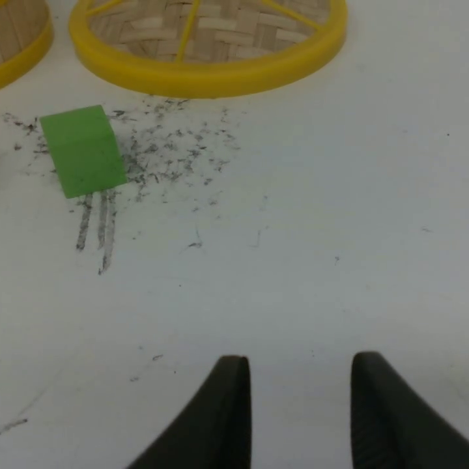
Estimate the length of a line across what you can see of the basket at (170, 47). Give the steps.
Actual size ≈ 16.4 cm
Opposite edges: (75, 48), (339, 48)
Size in the image = 339 - 75 = 264 px
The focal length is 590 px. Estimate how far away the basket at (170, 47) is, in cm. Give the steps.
Distance = focal length * actual size / size in the image = 590 * 16.4 / 264 = 36.7 cm
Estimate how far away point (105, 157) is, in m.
0.287
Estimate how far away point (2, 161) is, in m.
0.318
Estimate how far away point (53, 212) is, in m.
0.289
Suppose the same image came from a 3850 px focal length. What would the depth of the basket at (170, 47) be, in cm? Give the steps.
Distance = focal length * actual size / size in the image = 3850 * 16.4 / 264 = 239.2 cm
